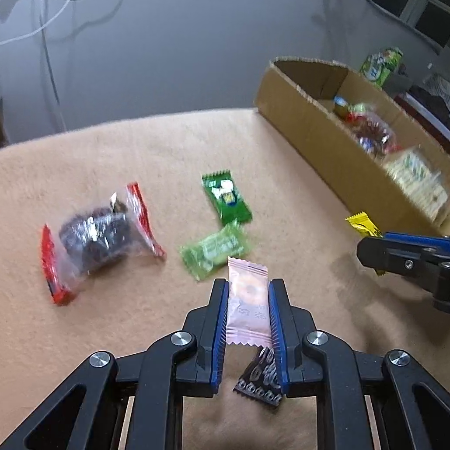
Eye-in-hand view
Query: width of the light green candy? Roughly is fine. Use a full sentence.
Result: To grasp the light green candy, the gripper must open about 2 cm.
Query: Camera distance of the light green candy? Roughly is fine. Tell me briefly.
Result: The light green candy sits 18 cm from the camera.
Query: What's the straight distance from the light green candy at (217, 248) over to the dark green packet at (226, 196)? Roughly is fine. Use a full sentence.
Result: The segment joining the light green candy and the dark green packet at (226, 196) has a length of 4 cm.
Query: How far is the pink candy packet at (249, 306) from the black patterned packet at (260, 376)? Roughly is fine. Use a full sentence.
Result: The distance separating the pink candy packet at (249, 306) and the black patterned packet at (260, 376) is roughly 6 cm.
